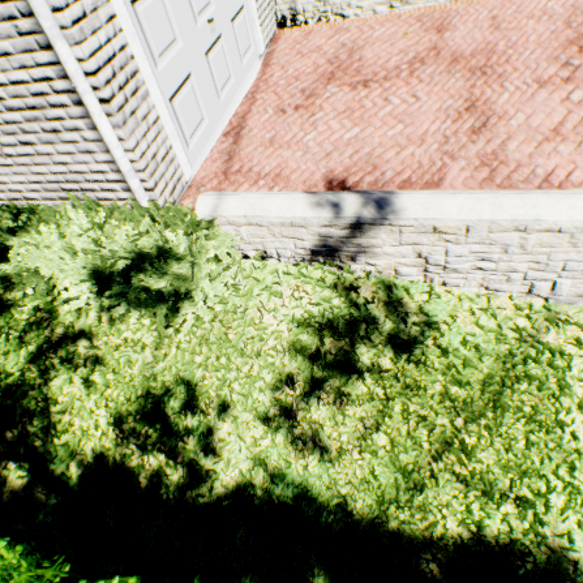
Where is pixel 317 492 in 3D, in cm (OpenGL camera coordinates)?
(19, -154, -334)

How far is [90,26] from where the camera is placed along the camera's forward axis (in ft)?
9.94

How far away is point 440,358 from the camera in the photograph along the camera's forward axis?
383cm

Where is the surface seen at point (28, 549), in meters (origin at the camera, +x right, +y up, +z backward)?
(-1.53, -1.49, -2.43)

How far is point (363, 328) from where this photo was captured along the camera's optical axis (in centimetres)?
398

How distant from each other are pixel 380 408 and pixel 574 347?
178cm

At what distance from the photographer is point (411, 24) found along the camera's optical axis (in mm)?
6483

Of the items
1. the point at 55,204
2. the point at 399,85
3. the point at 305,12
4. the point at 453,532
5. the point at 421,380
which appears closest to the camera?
the point at 453,532

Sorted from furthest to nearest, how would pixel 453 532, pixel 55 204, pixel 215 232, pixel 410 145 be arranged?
pixel 410 145 → pixel 55 204 → pixel 215 232 → pixel 453 532

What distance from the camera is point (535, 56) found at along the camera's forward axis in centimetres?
533

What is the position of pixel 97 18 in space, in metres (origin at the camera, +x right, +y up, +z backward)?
(-1.54, 2.17, -3.09)

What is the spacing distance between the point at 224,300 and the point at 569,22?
5.81 m

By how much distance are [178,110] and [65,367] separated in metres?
2.96

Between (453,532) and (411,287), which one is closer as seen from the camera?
(453,532)

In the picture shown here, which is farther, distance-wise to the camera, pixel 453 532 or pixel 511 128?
pixel 511 128

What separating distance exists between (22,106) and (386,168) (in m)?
3.80

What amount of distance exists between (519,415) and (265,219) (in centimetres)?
266

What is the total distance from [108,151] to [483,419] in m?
4.01

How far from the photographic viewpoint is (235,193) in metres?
4.08

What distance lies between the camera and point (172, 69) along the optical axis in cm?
425

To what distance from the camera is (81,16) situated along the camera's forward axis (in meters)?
2.93

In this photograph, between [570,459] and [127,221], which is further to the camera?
[127,221]

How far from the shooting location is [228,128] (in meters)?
5.67
